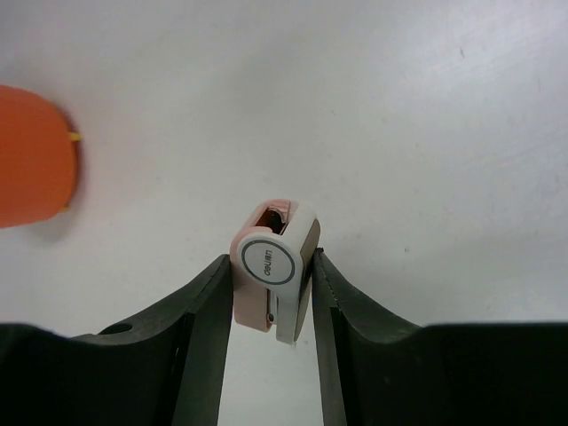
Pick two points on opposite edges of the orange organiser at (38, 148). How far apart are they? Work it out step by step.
Actual span ≈ 12.9 cm
Edge pixels: (39, 97), (39, 220)
Apparent span = 220 − 97 = 123 px
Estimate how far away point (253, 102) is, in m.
0.289
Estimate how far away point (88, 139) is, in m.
0.382
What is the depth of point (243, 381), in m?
0.332
